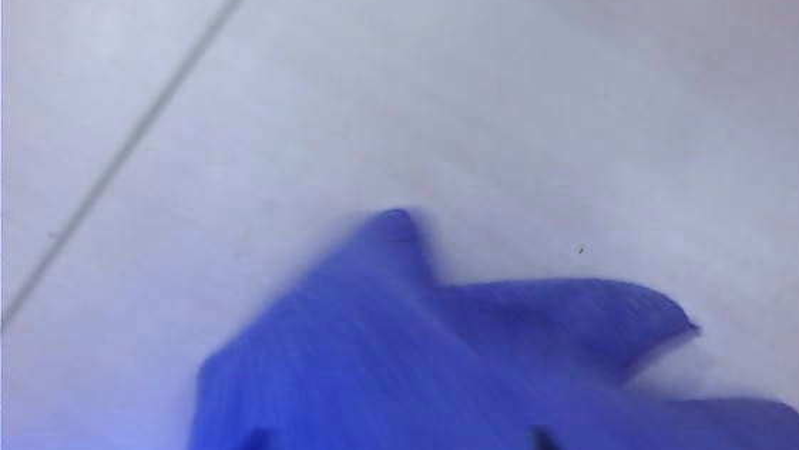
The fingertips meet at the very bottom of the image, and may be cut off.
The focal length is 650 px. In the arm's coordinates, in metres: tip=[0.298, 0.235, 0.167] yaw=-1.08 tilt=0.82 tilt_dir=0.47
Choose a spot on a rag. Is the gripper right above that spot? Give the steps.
Rag: pixel (470, 415)
Going straight down, the gripper lands at: (430, 394)
Error right in the image ≈ 0.012 m
Error up in the image ≈ -0.007 m
Image right, in the arm's axes = (cos(yaw), sin(yaw)) = (cos(-1.08), sin(-1.08)) = (0.471, -0.882)
Image up, in the arm's axes = (-sin(yaw), cos(yaw)) = (0.882, 0.471)
Move = error right * image right + error up * image up = 0.012 * (0.471, -0.882) + (-0.007) * (0.882, 0.471) = (-0.001, -0.014) m
Goal = tip + move = (0.298, 0.235) + (-0.001, -0.014) = (0.297, 0.221) m
Distance to move = sqrt((-0.001)^2 + (-0.014)^2) = 0.014 m
Lined up (within 0.02 m)? 0.014 < 0.02, so yes
